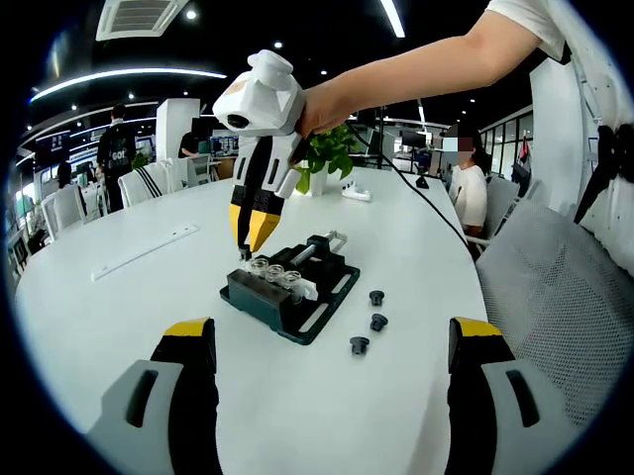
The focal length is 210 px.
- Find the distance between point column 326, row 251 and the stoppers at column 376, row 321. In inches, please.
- 5.2 inches
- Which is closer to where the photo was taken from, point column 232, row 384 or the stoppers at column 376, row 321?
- point column 232, row 384
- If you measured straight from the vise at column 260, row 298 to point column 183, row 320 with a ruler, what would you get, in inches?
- 4.4 inches
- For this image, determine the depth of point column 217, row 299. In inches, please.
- 9.2 inches
